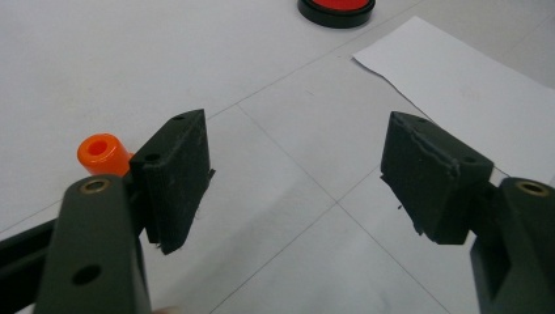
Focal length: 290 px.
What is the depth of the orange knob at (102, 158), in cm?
11.9
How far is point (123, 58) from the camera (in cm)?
20.6
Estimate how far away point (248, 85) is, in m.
0.198
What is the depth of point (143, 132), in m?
0.170
